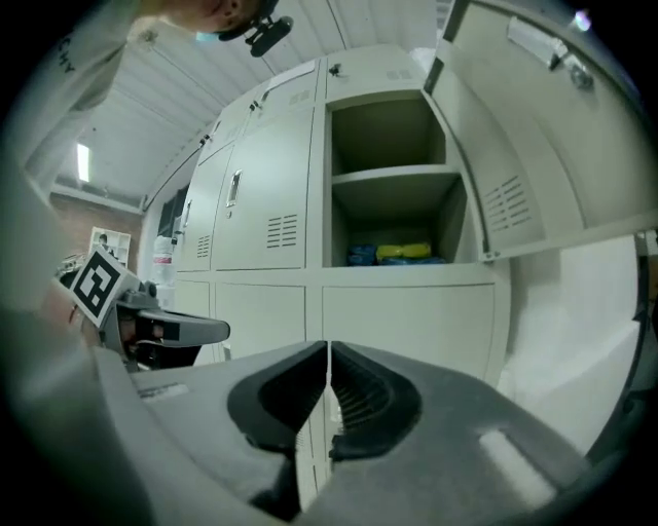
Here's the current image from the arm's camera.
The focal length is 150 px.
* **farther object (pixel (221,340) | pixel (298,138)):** pixel (298,138)
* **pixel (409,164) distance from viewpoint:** 534 millimeters
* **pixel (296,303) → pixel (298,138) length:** 366 millimeters
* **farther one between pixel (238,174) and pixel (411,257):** pixel (411,257)
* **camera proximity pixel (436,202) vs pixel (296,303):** pixel (296,303)
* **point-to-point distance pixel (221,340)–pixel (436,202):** 569 millimeters
